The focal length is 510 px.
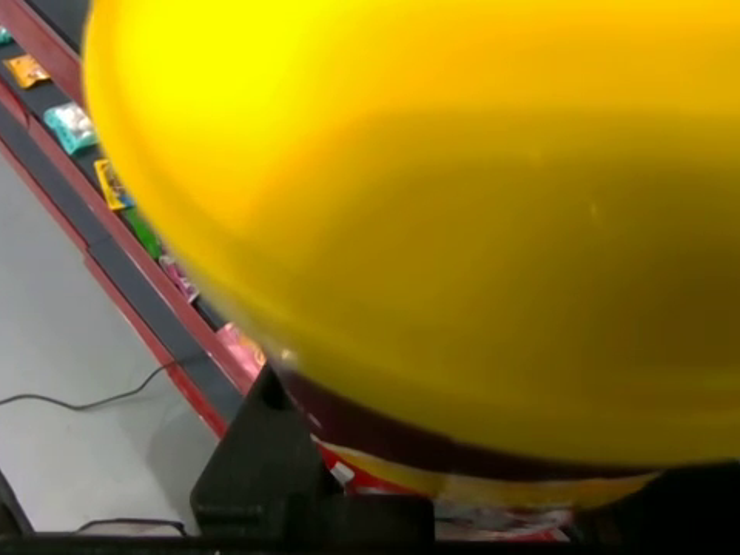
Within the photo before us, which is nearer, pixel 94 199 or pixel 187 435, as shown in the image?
pixel 94 199

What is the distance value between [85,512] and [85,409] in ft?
0.740

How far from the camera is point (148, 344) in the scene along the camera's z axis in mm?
1213

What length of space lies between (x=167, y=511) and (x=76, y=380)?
391 millimetres

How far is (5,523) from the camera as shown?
401 mm

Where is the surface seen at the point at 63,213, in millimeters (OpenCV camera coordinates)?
(-840, -176, 1469)

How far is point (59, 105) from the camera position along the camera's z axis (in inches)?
41.82

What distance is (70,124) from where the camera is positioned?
0.998m

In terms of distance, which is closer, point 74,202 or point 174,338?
point 174,338

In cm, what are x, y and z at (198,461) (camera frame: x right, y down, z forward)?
(-38.1, 41.4, 116.9)

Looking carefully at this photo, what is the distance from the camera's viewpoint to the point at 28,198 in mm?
1538

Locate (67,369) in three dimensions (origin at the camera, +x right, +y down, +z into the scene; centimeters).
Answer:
(-72.1, 22.0, 127.2)

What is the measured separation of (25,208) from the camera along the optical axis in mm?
1516

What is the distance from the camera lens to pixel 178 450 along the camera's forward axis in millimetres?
1180

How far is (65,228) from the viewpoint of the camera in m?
1.476

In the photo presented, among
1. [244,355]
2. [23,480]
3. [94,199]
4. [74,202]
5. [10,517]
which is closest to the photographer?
[10,517]

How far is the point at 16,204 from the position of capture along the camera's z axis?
152.4 cm

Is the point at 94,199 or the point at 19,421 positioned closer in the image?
the point at 94,199

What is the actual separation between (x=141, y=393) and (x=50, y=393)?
8.11 inches

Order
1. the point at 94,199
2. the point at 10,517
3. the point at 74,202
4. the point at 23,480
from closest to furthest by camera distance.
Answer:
the point at 10,517 → the point at 94,199 → the point at 23,480 → the point at 74,202

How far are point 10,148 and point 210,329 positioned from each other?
1.244 metres

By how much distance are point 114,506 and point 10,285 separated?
65.5 cm

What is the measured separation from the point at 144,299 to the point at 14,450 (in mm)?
417
